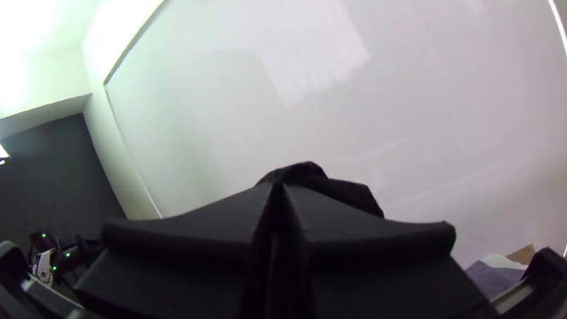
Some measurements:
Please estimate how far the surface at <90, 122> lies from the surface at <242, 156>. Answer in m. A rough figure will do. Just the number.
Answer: 1.36
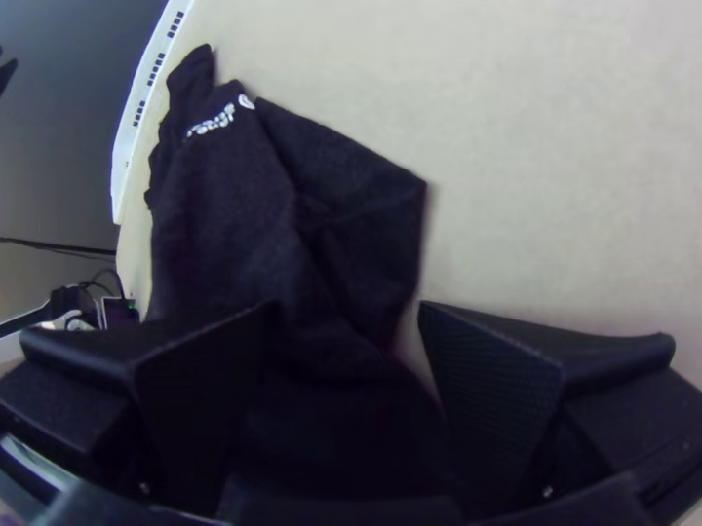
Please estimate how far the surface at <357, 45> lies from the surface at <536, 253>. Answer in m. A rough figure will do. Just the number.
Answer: 0.13
